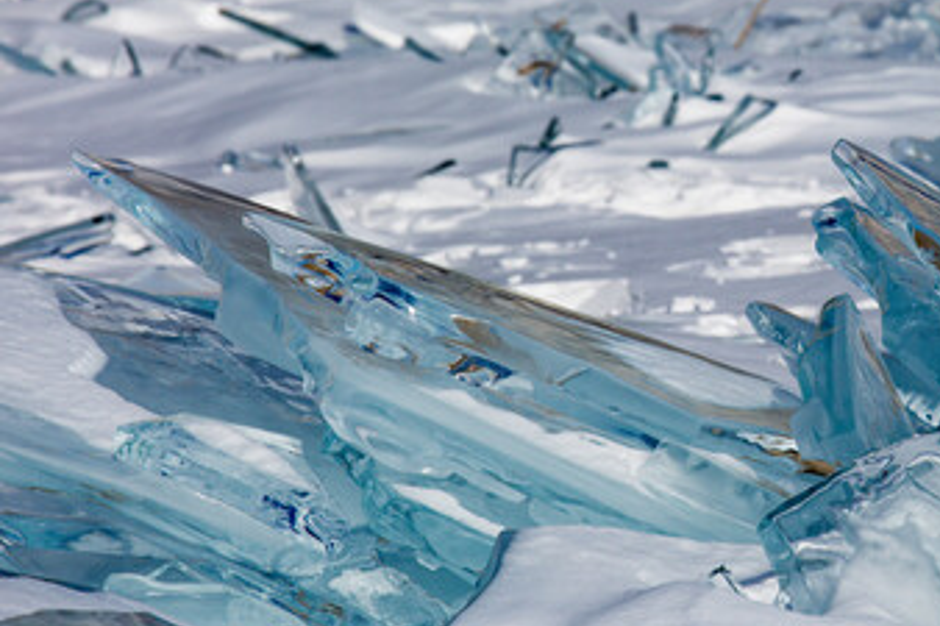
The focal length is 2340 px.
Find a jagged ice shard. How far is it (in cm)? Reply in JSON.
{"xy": [479, 385], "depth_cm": 323.4}
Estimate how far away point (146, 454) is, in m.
3.182
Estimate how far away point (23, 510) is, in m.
3.145
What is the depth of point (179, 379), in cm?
341.8
